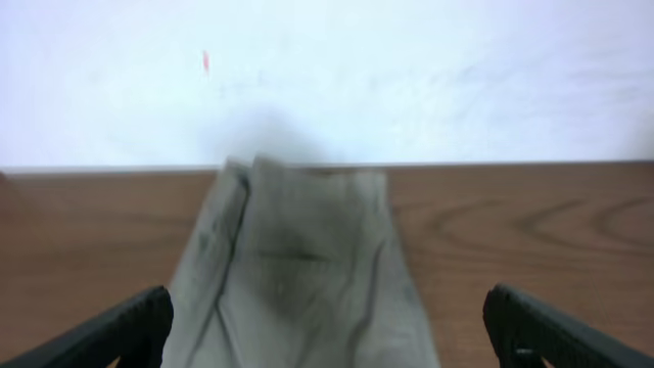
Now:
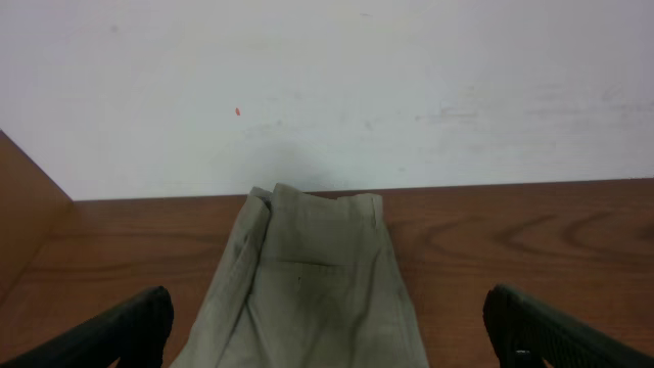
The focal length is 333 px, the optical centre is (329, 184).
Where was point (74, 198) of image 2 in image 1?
[7, 170]
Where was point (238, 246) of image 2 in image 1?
[204, 236]
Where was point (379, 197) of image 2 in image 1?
[382, 176]
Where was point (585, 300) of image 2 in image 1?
[622, 301]
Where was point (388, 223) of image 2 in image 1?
[390, 206]
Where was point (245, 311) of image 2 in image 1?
[215, 315]
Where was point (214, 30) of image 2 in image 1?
out of view
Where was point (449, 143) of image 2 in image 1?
[466, 112]
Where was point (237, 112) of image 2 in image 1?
[206, 64]
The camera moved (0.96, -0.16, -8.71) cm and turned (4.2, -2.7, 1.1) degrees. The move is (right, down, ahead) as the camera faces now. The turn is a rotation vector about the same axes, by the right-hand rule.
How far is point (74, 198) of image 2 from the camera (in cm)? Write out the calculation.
Match in image 1: (7, 170)
Lens distortion: small
With the camera's turn undone = (7, 170) rotated by (-4.2, 2.7, -1.1) degrees = (36, 200)
Parallax in x = 36 - 74 = -38 px
Pixels from centre = 36 - 329 = -293 px
Depth = (focal length × move right - pixels from centre × move ahead) / parallax = (333 × 0.96 - (-293) × (-8.71)) / (-38) = (319.68 - 2552.03) / (-38) = -2232.35 / (-38) = 58.7 cm
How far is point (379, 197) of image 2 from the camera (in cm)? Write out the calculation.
Match in image 1: (382, 176)
Lens distortion: small
With the camera's turn undone = (382, 176) rotated by (-4.2, 2.7, -1.1) degrees = (398, 199)
Parallax in x = 398 - 379 = 19 px
Pixels from centre = 398 - 329 = 69 px
Depth = (focal length × move right - pixels from centre × move ahead) / parallax = (333 × 0.96 - 69 × (-8.71)) / 19 = (319.68 - (-600.99)) / 19 = 920.67 / 19 = 48.5 cm
